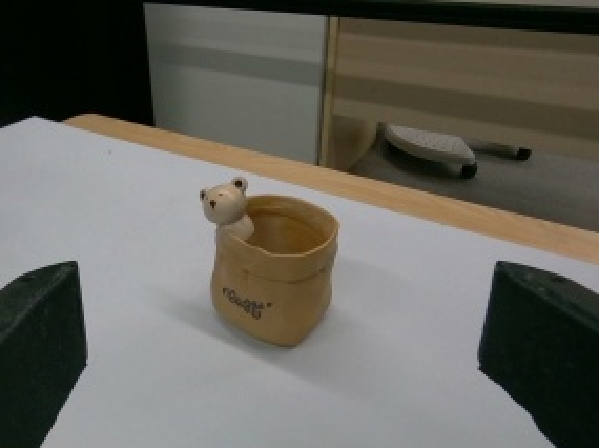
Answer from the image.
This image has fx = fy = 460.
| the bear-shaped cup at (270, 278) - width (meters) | 0.07 |
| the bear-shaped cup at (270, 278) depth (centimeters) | 27 |
